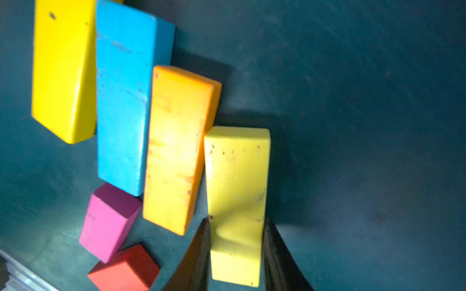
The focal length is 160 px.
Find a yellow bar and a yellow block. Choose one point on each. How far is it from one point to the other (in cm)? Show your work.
Yellow bar: pixel (63, 67), depth ≈ 8.1 cm
Yellow block: pixel (237, 147), depth ≈ 7.0 cm
Difference in the image plane ≈ 9.4 cm
Depth difference = 8.1 − 7.0 = 1.1 cm
Distance = √(difference in the image plane² + depth difference²) = √(9.4² + 1.1²) = 9.5 cm
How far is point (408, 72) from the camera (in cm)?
6.2
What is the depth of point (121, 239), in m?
0.125
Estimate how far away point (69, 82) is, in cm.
8.3
